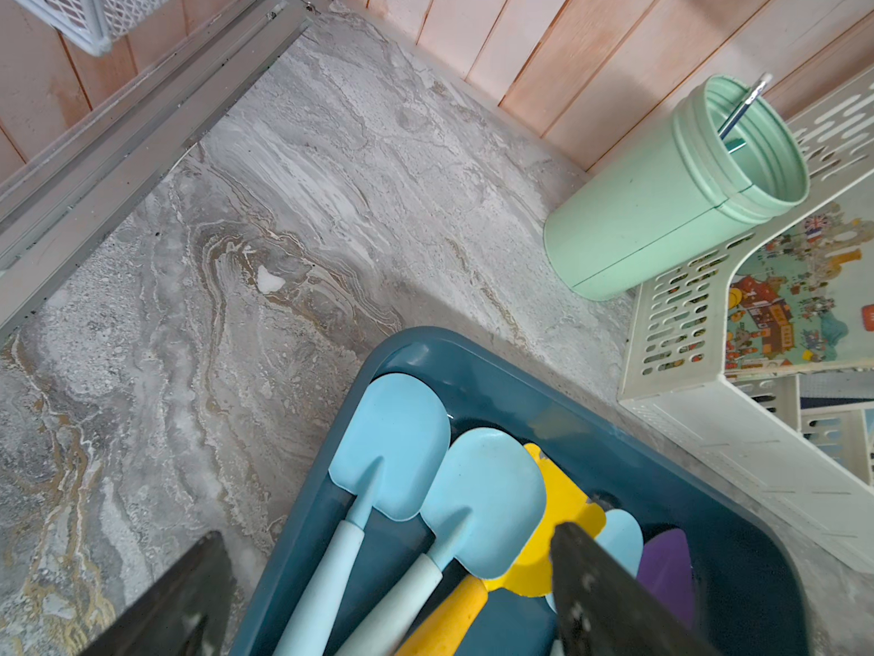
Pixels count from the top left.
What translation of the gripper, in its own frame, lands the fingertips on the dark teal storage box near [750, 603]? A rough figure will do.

Right: 0.25 metres, down: 0.19 metres, forward: 0.09 metres

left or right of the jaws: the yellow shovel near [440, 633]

Right

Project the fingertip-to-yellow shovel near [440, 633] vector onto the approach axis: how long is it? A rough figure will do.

0.06 metres

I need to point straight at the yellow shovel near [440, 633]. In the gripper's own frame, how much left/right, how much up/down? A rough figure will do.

Right: 0.03 metres, down: 0.16 metres

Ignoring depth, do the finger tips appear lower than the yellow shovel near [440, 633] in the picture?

No

